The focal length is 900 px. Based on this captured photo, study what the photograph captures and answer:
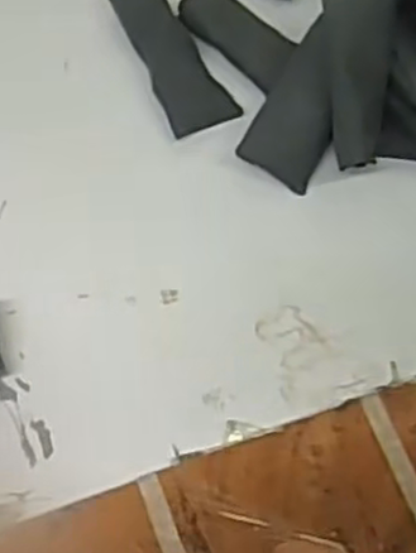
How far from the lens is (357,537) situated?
1.324 ft

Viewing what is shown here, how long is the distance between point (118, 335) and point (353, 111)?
0.16 meters

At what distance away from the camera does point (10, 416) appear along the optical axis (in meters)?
0.42

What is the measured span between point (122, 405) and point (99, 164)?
0.13 meters

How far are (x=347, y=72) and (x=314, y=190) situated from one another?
0.215 feet

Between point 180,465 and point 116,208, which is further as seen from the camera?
point 116,208

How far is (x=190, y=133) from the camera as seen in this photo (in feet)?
1.61

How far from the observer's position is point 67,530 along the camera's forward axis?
0.40m

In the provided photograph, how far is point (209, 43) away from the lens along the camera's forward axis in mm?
513

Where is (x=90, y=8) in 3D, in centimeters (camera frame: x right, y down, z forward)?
(-7.1, -16.3, 52.7)

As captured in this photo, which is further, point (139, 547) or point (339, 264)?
point (339, 264)

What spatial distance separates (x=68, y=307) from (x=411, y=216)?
7.34 inches

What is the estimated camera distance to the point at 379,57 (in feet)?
1.52

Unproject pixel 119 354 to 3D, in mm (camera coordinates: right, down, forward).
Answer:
(-44, 38, 445)

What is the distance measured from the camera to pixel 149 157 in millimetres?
487

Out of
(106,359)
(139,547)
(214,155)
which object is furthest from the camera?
(214,155)

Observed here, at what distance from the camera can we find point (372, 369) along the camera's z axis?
0.45m

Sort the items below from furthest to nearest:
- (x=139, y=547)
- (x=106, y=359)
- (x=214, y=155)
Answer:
1. (x=214, y=155)
2. (x=106, y=359)
3. (x=139, y=547)

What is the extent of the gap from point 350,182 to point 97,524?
222 millimetres

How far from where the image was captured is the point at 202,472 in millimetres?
409

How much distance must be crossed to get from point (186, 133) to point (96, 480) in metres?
0.19

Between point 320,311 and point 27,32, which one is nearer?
point 320,311

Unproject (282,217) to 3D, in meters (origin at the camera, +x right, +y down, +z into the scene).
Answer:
(0.039, -0.032, 0.481)
